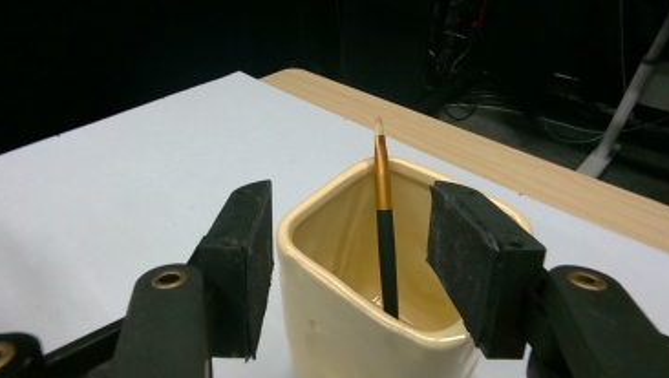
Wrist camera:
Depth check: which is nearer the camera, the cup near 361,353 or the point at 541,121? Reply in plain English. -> Closer: the cup near 361,353
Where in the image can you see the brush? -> 386,234
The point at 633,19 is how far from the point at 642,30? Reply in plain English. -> It comes to 0.05 m.
